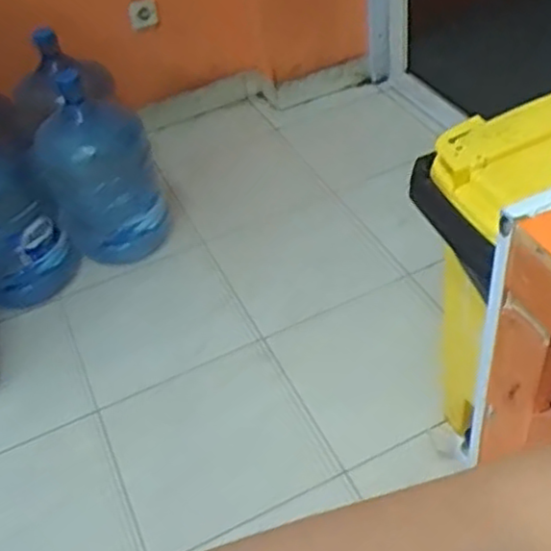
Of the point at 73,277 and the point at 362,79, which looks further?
the point at 362,79

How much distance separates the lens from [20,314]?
5.751 ft

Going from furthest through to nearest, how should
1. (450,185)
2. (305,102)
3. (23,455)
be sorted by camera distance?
(305,102) → (23,455) → (450,185)

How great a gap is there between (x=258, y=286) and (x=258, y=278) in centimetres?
2.8

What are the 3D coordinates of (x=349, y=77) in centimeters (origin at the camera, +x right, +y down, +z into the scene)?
(23.5, -62.7, 220.4)

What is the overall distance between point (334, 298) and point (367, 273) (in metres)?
0.12

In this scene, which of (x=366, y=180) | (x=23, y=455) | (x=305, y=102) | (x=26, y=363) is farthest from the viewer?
(x=305, y=102)

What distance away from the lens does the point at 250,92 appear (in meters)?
2.26

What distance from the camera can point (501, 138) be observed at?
943mm

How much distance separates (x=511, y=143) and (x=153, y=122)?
1383mm

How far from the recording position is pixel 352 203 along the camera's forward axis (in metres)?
1.95

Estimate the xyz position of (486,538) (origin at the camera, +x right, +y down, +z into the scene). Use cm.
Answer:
(5.0, 6.2, 16.1)

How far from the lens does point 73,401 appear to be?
160.2cm

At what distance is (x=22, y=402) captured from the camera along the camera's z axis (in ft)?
5.26

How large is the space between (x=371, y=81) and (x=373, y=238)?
2.134 feet

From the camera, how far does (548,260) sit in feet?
1.60

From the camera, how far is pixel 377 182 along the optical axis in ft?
6.42

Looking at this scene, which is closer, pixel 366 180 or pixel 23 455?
pixel 23 455

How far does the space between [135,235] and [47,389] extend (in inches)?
17.20

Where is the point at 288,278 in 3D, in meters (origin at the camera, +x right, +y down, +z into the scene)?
(0.031, 0.007, 1.714)

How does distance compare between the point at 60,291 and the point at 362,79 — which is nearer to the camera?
the point at 60,291

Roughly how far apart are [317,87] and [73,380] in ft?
3.89

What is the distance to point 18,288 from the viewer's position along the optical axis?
173.4 cm
